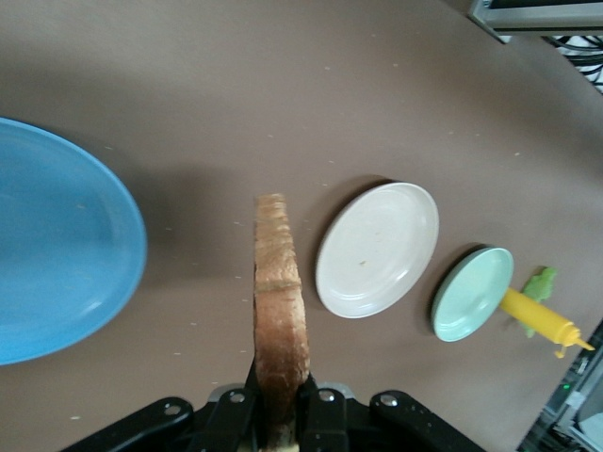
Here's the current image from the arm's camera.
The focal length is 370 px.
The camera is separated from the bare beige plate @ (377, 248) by 0.492 metres.
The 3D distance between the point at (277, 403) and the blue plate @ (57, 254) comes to 0.265 metres.
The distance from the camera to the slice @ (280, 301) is 0.123 metres.
